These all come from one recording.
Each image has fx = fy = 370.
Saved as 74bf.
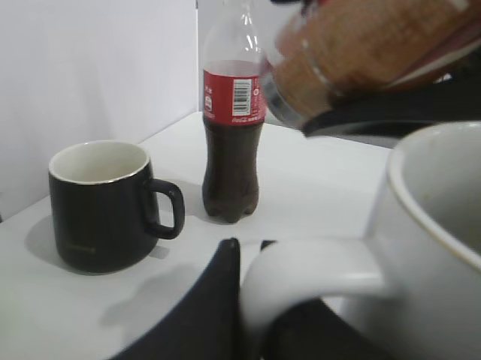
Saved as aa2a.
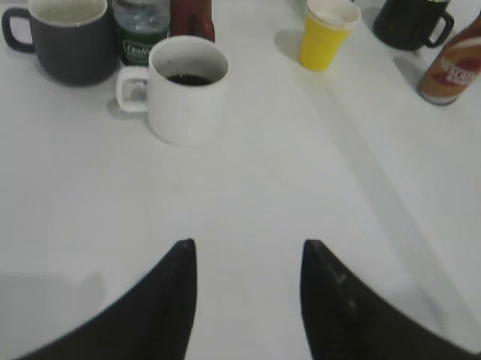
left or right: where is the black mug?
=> left
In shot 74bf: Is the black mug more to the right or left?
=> left
